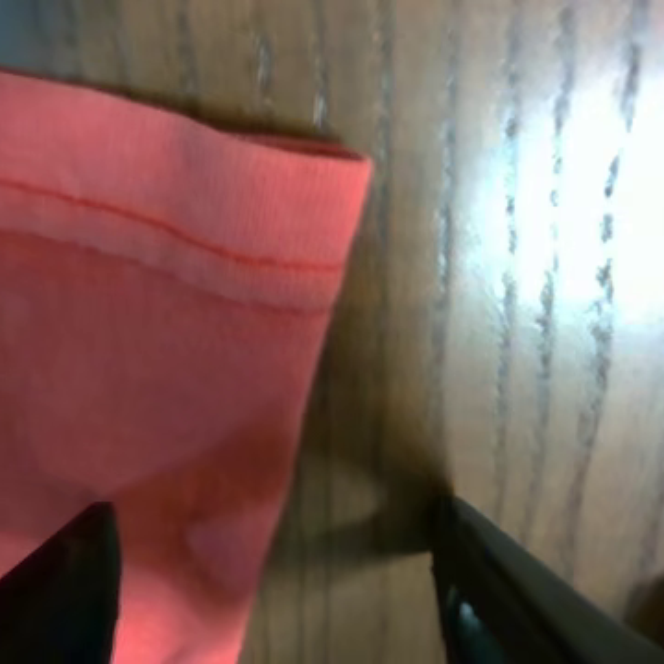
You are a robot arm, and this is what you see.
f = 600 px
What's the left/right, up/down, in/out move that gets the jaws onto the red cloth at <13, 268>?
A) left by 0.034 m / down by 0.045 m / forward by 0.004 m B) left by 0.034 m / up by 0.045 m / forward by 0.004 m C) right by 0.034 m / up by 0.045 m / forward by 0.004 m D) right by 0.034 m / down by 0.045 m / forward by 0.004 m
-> B)
